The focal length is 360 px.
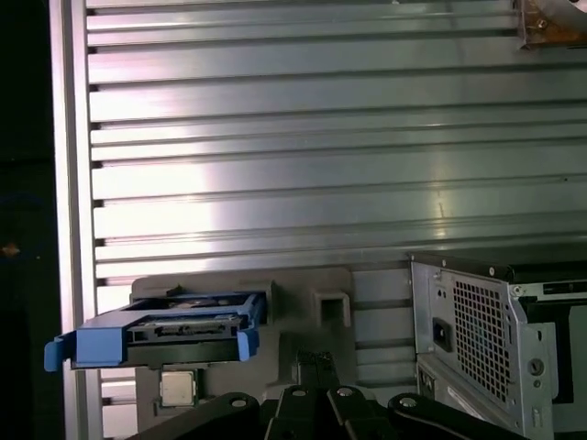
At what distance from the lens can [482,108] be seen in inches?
14.88

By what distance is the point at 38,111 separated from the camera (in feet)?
3.872

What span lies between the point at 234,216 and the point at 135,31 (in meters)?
0.218

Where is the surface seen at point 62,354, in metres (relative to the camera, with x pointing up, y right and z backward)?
(-0.074, -0.131, -0.204)

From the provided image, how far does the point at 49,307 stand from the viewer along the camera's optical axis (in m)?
1.152

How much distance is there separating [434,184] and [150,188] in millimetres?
291

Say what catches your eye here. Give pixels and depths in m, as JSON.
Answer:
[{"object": "small square chip", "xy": [177, 388], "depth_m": 0.341}]

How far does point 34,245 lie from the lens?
1.160 metres

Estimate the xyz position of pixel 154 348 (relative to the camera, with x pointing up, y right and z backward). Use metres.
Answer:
(-0.073, -0.081, -0.210)

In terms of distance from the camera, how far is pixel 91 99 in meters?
0.369

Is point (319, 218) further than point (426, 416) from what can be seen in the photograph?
Yes

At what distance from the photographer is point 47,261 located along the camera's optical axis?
115.9 cm

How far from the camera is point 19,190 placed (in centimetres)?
116.7

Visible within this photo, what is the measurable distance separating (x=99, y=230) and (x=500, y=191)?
41.5 cm

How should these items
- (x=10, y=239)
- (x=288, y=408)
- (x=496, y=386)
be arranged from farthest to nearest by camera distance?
(x=10, y=239)
(x=496, y=386)
(x=288, y=408)

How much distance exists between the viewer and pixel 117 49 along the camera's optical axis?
0.372 meters

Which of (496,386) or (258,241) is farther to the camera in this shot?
(258,241)

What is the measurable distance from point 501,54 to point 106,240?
454mm
